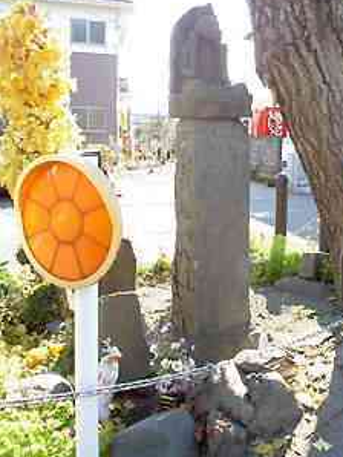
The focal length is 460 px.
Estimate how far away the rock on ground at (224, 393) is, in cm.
224.4
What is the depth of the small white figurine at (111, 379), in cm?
228.5
